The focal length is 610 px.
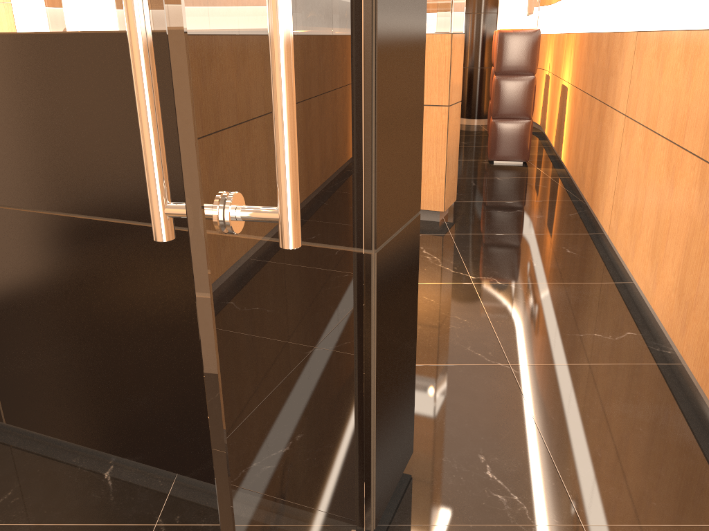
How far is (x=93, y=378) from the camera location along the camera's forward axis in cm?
207

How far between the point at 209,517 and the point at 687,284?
2.17 m

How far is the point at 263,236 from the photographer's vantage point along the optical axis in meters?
0.78

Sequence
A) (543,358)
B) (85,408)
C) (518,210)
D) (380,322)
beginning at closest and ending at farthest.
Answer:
(380,322)
(85,408)
(543,358)
(518,210)

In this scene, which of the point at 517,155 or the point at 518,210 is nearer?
the point at 518,210

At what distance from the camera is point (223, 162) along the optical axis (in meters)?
0.65

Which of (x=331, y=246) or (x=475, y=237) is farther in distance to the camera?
(x=475, y=237)

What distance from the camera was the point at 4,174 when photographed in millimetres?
1909

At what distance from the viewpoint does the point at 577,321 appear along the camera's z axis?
10.7 feet

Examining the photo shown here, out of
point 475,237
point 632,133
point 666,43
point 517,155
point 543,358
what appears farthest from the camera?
point 517,155

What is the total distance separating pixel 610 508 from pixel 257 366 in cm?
165

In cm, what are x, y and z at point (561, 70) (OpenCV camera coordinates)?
(251, -236, 742)

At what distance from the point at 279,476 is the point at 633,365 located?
2.37 meters

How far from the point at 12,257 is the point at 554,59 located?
7.86 meters

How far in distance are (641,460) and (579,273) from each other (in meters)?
1.89

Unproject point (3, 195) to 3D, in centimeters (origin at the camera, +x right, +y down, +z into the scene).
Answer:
(-111, -22, 194)

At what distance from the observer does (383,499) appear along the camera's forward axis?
6.14ft

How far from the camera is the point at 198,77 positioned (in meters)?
0.58

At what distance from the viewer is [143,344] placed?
6.32 feet

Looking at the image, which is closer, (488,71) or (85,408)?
(85,408)

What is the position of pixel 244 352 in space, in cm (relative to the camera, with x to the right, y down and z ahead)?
(-13, 11, 74)

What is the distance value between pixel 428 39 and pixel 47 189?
3391 mm

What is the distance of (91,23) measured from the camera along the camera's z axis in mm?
1609
